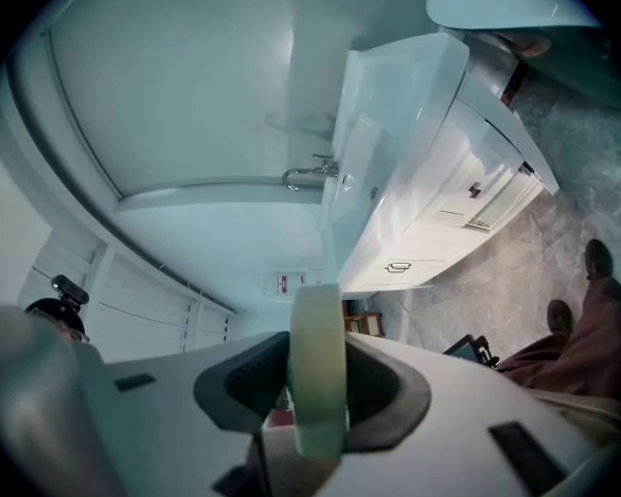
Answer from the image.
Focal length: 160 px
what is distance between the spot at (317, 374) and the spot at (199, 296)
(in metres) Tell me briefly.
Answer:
Close to 3.257 metres.
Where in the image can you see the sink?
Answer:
(412, 143)
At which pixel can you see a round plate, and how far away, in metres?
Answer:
I can't find the round plate in this picture.
